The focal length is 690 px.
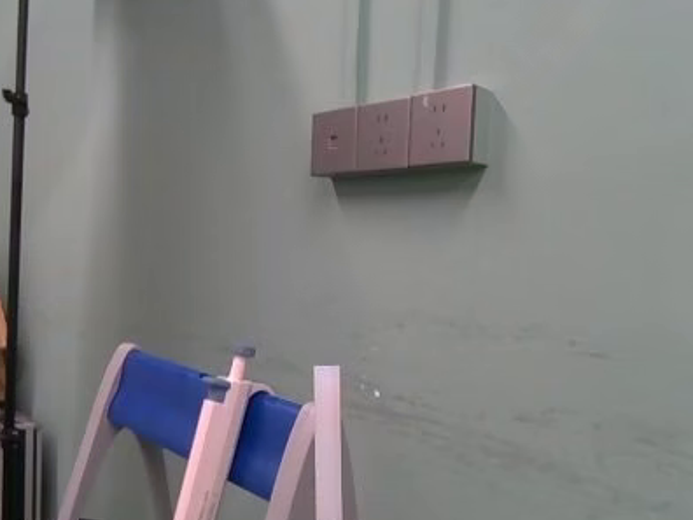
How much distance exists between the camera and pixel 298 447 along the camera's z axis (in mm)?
441

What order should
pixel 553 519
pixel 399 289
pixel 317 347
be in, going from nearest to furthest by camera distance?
pixel 553 519 → pixel 399 289 → pixel 317 347

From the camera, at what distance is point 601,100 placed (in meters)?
0.716

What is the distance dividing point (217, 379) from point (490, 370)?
0.398 m

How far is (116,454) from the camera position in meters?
1.446

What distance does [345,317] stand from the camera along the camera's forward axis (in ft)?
3.112

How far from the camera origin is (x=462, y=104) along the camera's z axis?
783mm

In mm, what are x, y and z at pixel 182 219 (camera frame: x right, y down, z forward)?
(-297, -72, 1235)

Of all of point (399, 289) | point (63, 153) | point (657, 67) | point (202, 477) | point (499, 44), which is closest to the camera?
point (202, 477)

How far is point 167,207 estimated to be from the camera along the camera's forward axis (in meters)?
1.275

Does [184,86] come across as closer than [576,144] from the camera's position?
No

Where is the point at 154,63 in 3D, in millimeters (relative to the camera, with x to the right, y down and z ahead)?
(-367, -374, 1316)

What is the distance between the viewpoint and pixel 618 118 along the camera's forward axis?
2.311 ft

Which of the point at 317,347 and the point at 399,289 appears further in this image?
the point at 317,347

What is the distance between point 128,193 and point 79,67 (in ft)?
1.254

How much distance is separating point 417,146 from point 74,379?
1.099 metres

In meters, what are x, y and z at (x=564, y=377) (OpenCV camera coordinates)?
(0.225, 0.123, 0.729)

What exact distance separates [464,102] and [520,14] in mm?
110

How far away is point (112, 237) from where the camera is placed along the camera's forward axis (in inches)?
56.15

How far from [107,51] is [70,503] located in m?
1.106

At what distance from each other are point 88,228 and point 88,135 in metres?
0.207

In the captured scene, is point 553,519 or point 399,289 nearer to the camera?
point 553,519

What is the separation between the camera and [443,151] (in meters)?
0.801
